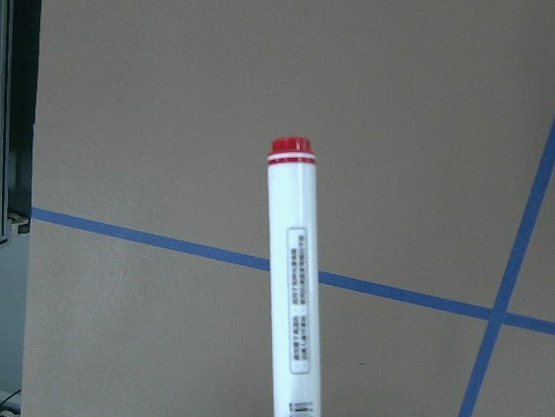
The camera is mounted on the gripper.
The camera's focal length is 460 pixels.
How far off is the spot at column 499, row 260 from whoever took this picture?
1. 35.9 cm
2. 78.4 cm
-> 1
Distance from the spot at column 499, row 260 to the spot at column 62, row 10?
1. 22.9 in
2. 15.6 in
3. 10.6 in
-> 2
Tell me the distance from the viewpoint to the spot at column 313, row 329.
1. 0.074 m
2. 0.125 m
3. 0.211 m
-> 2
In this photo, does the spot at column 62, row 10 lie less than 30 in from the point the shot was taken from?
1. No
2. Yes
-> 2
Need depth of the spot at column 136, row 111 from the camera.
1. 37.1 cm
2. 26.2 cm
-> 1
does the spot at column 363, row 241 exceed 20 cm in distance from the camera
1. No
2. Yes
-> 2
